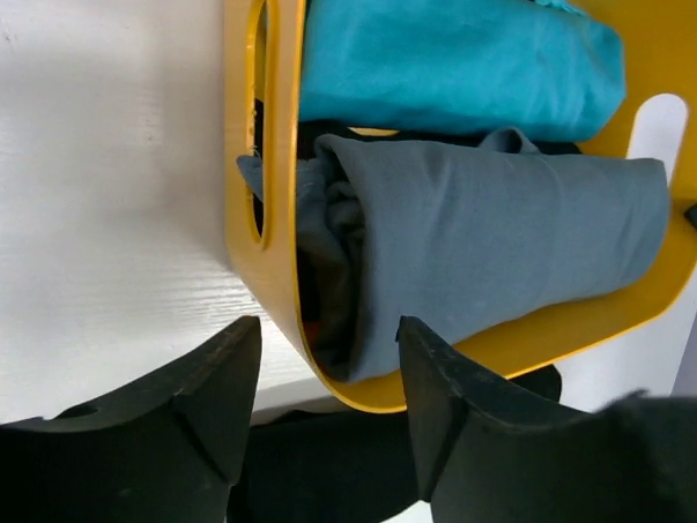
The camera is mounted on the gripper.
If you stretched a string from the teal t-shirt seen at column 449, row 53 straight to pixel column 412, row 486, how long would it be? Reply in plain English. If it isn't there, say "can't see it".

Around 267 millimetres.

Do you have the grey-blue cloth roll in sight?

yes

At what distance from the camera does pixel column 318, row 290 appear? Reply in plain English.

Looks like 179 millimetres.

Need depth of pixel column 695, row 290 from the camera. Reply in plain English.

Around 643 millimetres.

